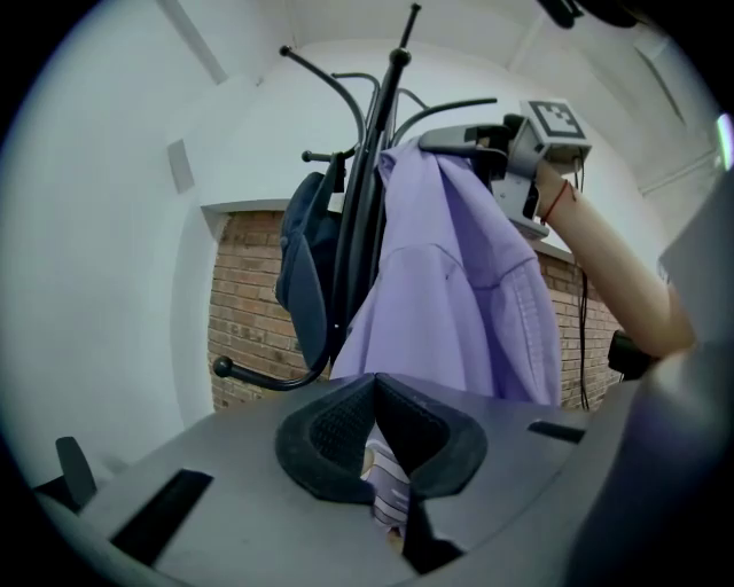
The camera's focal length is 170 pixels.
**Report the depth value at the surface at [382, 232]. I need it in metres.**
0.200 m

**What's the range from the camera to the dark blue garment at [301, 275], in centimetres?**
16.4 cm

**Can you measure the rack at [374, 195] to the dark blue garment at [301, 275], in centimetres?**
13.1 cm

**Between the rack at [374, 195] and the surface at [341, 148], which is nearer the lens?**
The rack at [374, 195]

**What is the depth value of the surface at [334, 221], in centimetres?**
21.9 cm

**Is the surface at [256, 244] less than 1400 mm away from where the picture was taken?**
Yes

